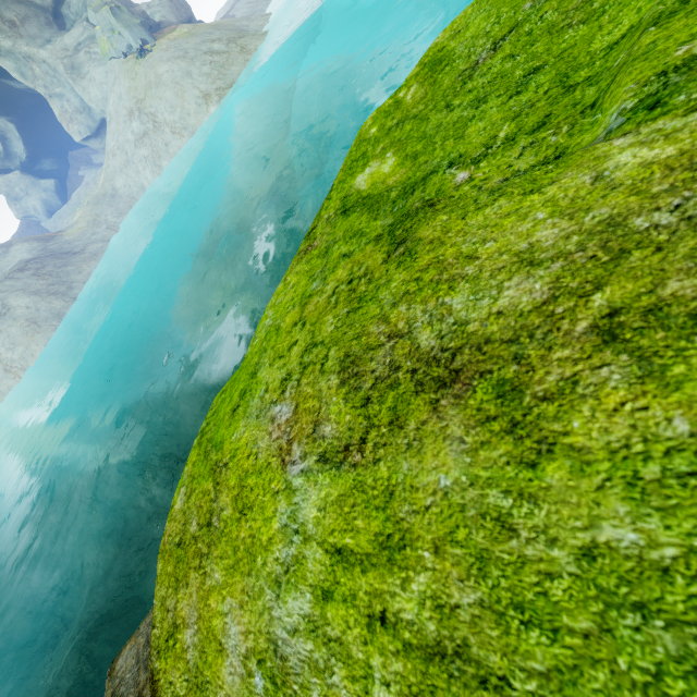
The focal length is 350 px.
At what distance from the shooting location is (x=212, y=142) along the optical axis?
103 ft

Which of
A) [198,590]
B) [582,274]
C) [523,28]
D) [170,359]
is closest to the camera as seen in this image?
[582,274]

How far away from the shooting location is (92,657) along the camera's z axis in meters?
15.4

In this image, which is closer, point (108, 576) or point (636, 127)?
point (636, 127)

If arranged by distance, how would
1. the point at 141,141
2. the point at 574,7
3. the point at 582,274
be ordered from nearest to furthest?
the point at 582,274
the point at 574,7
the point at 141,141

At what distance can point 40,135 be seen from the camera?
51.3m

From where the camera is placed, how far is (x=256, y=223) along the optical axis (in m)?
23.9

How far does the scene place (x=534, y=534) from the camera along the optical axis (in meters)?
0.58

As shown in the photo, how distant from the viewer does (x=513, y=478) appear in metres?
0.63

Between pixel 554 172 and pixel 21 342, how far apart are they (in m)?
34.7

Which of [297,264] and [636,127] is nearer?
[636,127]

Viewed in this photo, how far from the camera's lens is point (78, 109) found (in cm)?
4088

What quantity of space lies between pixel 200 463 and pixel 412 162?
158cm

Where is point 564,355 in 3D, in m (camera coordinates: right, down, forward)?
(0.40, 0.01, 0.64)

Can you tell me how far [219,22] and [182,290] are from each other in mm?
38043

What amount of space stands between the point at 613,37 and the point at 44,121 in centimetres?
7561

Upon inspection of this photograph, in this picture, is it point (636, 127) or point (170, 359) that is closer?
point (636, 127)

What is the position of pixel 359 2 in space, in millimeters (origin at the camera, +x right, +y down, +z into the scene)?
(668, -20200, 20359)

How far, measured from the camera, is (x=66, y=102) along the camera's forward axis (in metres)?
40.5

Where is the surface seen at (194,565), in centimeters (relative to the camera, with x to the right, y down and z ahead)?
(-53, 75, 120)

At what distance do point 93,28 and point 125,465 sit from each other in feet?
149

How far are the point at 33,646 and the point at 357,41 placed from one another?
3711 centimetres

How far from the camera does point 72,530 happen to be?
71.1 ft
